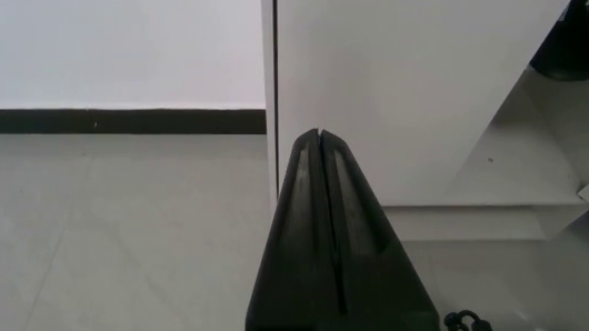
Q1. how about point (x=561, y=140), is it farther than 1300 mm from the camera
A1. no

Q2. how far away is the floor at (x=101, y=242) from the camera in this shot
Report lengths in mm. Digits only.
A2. 672

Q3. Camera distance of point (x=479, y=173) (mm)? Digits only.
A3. 621

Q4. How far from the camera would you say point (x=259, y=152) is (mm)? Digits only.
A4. 789

